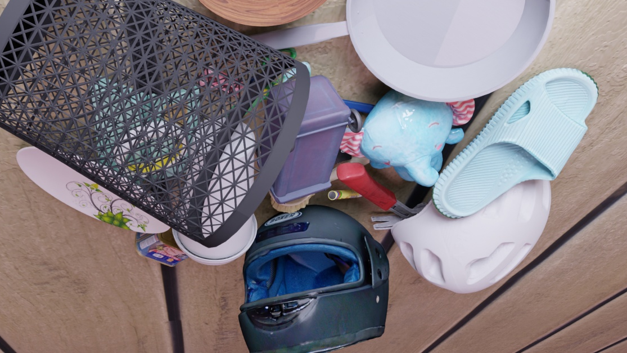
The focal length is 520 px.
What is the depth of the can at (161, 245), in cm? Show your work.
Opposite edges: (138, 252), (184, 252)
Physical size across the line of sight: about 8.3 cm
Apparent size = 184 - 138 = 46 px
Depth = focal length * physical size / apparent size = 520 * 8.3 / 46 = 93.8 cm
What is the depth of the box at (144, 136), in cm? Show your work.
Opposite edges: (94, 125), (198, 124)
Physical size across the line of sight: about 13.9 cm
Apparent size = sqrt((198 - 94)^2 + (125 - 124)^2) = 104 px
Depth = focal length * physical size / apparent size = 520 * 13.9 / 104 = 69.5 cm
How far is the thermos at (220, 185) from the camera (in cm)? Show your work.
Opposite edges: (254, 133), (181, 250)
Physical size across the line of sight: about 20.1 cm
Apparent size = sqrt((254 - 181)^2 + (250 - 133)^2) = 138 px
Depth = focal length * physical size / apparent size = 520 * 20.1 / 138 = 75.7 cm
